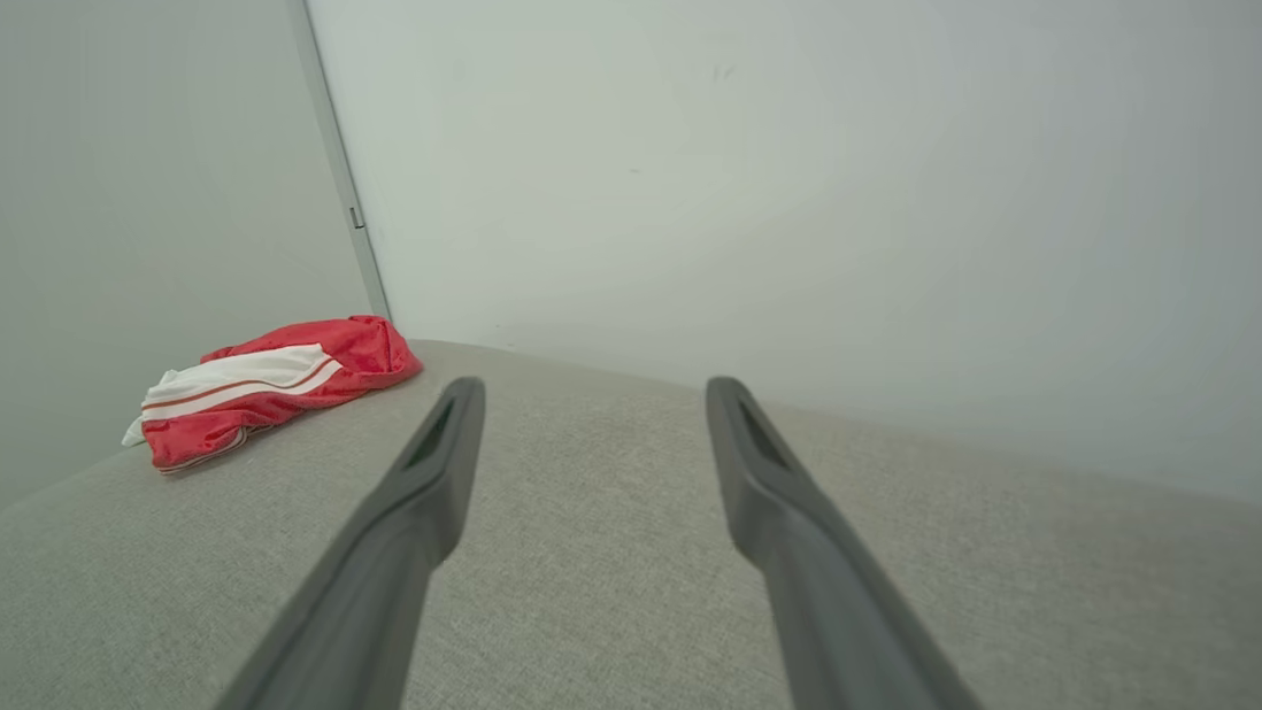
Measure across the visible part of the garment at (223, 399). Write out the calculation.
Actual size ≈ 27.2 cm
Edges: (123, 440), (396, 331)
Size in the image = sqrt((396 - 123)^2 + (440 - 331)^2) = 294 px
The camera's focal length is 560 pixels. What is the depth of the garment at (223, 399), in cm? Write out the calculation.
Depth = focal length * actual size / size in the image = 560 * 27.2 / 294 = 51.8 cm
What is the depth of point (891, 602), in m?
0.064
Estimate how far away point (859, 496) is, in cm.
32.0
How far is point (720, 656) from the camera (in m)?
0.233
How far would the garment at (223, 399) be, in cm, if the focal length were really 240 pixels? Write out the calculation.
Depth = focal length * actual size / size in the image = 240 * 27.2 / 294 = 22.2 cm
